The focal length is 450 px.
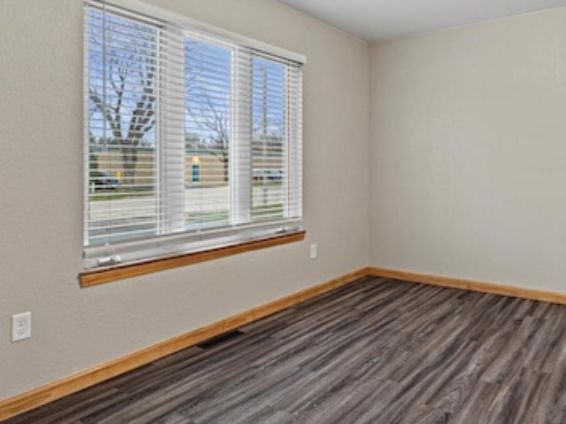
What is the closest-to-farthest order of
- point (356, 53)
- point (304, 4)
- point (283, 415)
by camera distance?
1. point (283, 415)
2. point (304, 4)
3. point (356, 53)

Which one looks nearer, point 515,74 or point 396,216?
point 515,74

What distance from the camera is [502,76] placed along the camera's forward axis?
3636 mm

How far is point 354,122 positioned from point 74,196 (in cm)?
273

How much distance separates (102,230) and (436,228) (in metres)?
2.93

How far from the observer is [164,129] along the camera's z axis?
9.02 ft

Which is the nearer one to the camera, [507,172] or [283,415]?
[283,415]

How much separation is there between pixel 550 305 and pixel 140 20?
359cm

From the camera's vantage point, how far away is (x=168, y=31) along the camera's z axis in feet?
8.95

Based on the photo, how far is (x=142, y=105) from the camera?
263 cm

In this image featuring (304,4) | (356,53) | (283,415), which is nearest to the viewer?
(283,415)

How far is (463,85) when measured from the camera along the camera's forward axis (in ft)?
12.7

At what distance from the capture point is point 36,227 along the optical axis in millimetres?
2280

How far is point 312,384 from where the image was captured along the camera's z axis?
2363 millimetres

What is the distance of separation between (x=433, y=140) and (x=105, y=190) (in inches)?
115

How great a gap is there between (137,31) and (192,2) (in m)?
0.45

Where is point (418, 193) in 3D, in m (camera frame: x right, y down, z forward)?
(1.34, -0.19, 4.27)

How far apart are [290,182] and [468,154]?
5.44ft

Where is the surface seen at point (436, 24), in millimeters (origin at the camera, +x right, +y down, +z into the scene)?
(1391, -1696, 3808)

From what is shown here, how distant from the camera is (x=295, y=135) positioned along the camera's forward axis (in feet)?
12.2

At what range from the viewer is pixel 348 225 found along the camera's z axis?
14.3 feet

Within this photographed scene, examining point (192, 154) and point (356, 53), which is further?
point (356, 53)

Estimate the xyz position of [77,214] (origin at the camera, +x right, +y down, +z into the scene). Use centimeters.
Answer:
(-102, 0, 242)
